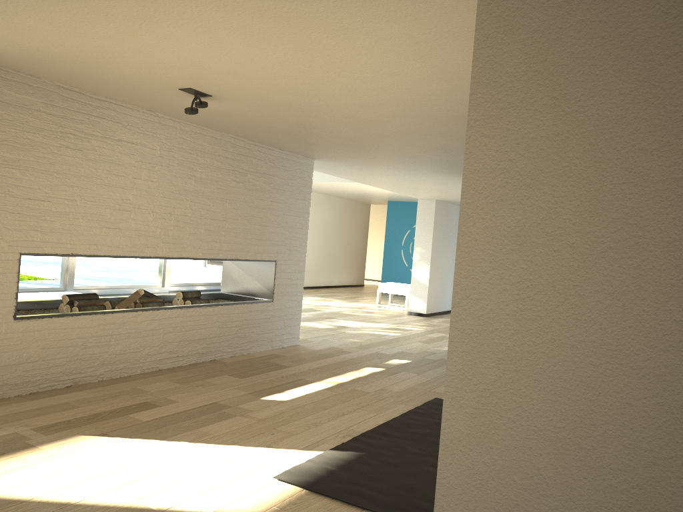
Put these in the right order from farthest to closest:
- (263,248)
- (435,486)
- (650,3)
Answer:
(263,248) > (435,486) > (650,3)

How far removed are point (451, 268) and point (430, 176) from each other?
13.6ft

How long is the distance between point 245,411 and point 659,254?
2.89 m

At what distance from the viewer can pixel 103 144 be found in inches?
158

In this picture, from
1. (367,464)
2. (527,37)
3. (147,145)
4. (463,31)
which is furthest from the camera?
(147,145)

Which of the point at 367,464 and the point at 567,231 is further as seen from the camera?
the point at 367,464

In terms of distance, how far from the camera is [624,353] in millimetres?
1399

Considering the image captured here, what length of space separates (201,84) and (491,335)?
8.25 feet

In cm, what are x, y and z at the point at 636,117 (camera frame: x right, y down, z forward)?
(70, -31, 140)

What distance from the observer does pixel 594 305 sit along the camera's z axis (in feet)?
4.71

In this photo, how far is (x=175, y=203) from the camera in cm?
460

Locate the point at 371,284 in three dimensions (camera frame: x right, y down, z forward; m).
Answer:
(0.85, 1.03, 16.95)

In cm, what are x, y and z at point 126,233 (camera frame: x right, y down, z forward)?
(-154, -11, 424)

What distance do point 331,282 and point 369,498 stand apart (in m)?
11.7

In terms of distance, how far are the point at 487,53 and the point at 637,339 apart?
0.82 meters

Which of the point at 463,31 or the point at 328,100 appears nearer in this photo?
the point at 463,31

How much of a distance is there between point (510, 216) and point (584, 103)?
1.08 ft

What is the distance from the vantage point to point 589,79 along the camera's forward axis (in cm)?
146

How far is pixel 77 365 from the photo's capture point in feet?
13.0

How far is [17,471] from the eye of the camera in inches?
101

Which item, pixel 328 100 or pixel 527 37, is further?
pixel 328 100

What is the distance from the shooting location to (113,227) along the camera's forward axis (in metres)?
4.13

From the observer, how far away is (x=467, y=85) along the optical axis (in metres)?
2.99
